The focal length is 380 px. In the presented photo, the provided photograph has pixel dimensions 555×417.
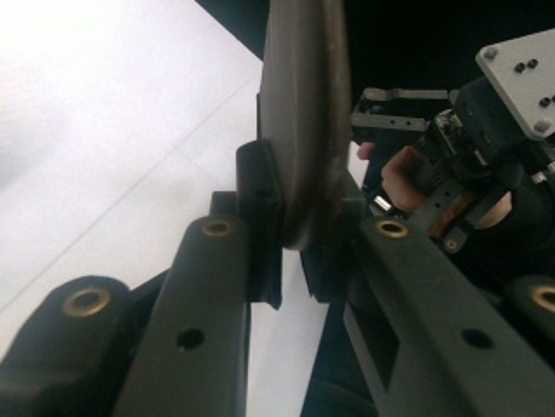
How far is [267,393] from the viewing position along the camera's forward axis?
0.878 ft

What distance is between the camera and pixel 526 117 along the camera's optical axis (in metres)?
0.201

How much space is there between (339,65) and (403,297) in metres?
0.041

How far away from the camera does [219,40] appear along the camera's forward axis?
486 mm

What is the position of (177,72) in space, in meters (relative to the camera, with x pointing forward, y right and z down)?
(0.397, -0.108, -0.146)

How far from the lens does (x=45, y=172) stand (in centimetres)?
25.1

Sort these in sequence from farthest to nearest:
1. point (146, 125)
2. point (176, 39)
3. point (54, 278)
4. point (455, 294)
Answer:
point (176, 39), point (146, 125), point (54, 278), point (455, 294)

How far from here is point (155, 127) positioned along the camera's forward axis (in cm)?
33.5

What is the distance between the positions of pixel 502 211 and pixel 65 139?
0.334 m

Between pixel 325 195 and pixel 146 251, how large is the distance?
0.221 metres

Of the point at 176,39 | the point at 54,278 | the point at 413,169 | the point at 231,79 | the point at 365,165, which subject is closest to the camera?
the point at 54,278

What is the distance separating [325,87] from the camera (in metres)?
0.066

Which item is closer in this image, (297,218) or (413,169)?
(297,218)

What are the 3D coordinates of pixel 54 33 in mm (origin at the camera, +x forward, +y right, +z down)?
(319, -197, -154)

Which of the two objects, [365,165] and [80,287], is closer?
[80,287]

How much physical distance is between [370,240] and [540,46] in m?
0.190

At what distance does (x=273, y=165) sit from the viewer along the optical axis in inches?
3.98

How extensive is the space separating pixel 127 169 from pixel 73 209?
0.057m

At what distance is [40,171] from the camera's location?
0.816 ft

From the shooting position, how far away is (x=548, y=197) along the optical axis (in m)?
0.311

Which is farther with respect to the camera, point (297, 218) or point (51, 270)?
point (51, 270)

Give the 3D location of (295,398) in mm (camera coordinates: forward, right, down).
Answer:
(279, 13, 141)
